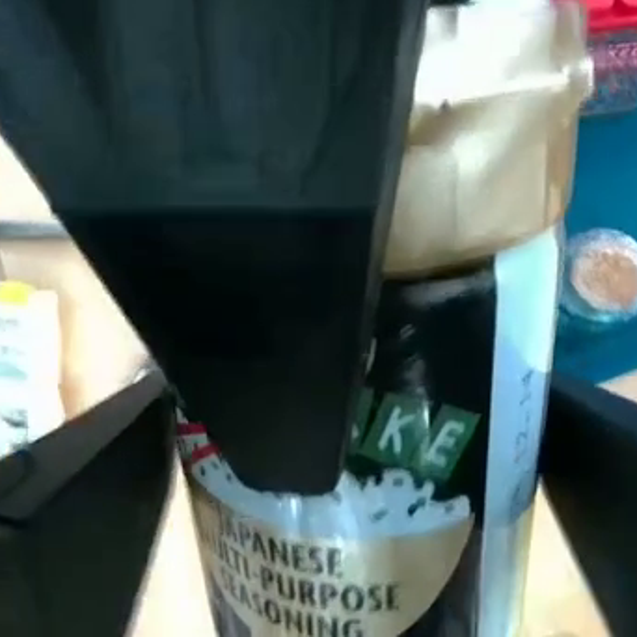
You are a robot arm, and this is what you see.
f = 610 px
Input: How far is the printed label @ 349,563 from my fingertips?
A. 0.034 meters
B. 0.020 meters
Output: A
